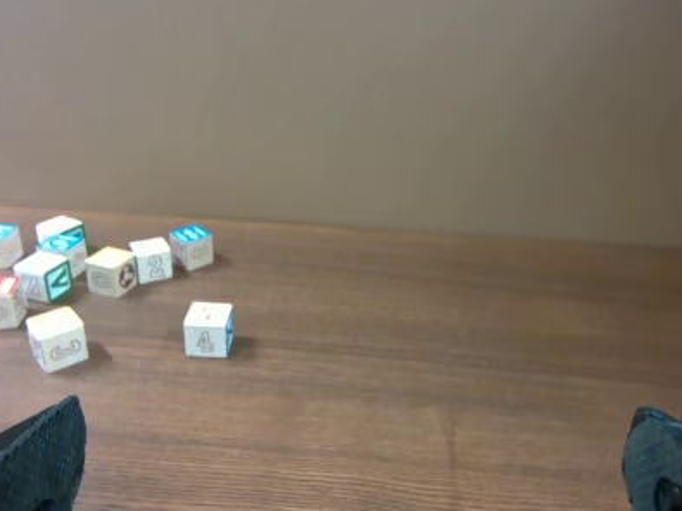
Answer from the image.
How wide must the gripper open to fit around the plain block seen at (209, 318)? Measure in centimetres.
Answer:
Roughly 3.5 cm.
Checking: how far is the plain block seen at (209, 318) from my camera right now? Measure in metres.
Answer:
0.405 m or so.
